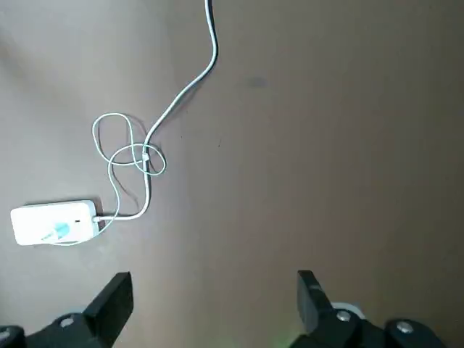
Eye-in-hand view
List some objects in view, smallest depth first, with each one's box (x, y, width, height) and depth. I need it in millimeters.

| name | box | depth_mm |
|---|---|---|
| white power strip | [11, 0, 207, 246] | 627 |
| white cable | [92, 0, 126, 237] | 628 |

